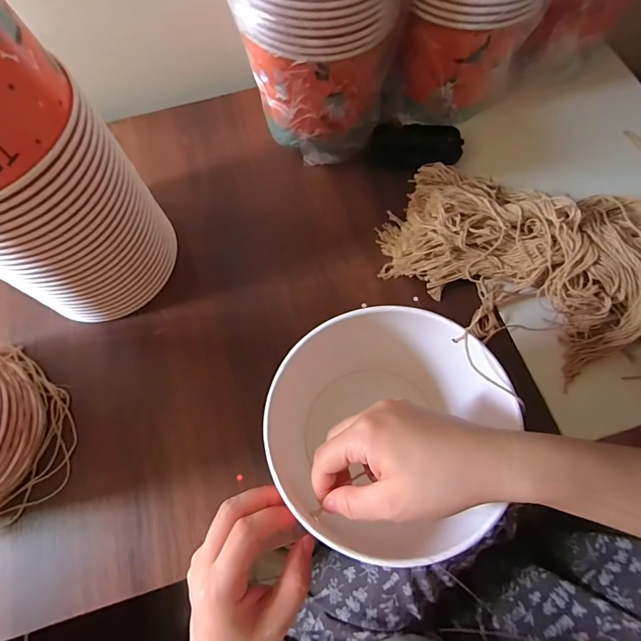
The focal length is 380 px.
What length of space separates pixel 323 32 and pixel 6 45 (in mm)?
246

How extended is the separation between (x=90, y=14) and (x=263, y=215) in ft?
1.105

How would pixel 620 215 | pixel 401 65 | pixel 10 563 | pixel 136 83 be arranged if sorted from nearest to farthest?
1. pixel 10 563
2. pixel 620 215
3. pixel 401 65
4. pixel 136 83

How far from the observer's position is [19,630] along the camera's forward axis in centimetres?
33.0

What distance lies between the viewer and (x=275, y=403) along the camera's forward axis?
36.2 centimetres

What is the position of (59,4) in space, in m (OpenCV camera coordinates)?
(-0.313, -0.378, 0.458)

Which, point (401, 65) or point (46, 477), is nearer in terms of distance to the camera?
point (46, 477)

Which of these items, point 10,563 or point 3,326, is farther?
point 3,326

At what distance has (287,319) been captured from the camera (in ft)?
1.384

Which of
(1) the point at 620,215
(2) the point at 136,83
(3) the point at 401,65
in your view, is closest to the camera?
(1) the point at 620,215

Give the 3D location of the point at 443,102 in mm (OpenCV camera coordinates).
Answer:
(154, -273, 477)

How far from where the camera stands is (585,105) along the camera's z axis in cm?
51.3

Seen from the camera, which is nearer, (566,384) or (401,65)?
(566,384)

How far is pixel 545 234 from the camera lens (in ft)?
1.284

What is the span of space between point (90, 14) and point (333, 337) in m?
0.517

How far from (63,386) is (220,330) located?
17.2 centimetres

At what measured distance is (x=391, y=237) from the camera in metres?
0.451

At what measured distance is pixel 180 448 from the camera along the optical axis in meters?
0.376

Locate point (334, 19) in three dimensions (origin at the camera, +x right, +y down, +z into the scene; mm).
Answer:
(12, -269, 342)

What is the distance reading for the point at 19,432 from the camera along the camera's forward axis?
36.3cm

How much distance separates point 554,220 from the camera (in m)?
0.378

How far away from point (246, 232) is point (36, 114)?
240 millimetres

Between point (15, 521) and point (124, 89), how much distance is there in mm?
561
